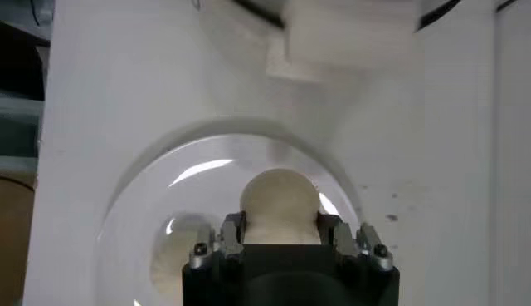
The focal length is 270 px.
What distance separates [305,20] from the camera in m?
0.15

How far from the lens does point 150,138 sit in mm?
331

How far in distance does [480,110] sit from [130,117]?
47.4 centimetres

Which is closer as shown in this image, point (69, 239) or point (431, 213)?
point (69, 239)

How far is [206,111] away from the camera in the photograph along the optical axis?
0.34 meters

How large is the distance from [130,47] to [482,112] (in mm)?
484

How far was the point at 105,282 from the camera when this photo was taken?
30.7 centimetres

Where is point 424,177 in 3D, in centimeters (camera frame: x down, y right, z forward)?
(3.2, 21.5, 37.2)

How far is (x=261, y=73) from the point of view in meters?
0.35

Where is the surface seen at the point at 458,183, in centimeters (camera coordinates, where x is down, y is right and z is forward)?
(4.2, 26.6, 37.8)

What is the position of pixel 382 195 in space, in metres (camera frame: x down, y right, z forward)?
(0.056, 0.154, 0.365)

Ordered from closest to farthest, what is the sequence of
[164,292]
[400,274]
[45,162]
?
1. [164,292]
2. [45,162]
3. [400,274]

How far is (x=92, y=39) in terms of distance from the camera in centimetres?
32.7

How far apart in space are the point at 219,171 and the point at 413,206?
0.27m

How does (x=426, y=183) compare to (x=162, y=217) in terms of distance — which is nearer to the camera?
(x=162, y=217)

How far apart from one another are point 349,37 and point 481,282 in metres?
0.42

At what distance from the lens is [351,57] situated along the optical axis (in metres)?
0.16

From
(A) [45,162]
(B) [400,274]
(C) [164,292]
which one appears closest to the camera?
(C) [164,292]

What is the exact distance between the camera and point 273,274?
13.3 cm

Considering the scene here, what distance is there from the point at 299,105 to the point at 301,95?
0.041ft

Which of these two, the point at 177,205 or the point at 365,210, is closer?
the point at 177,205

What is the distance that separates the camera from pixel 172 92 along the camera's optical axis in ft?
1.10

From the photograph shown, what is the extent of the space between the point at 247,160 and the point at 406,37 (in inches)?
8.37
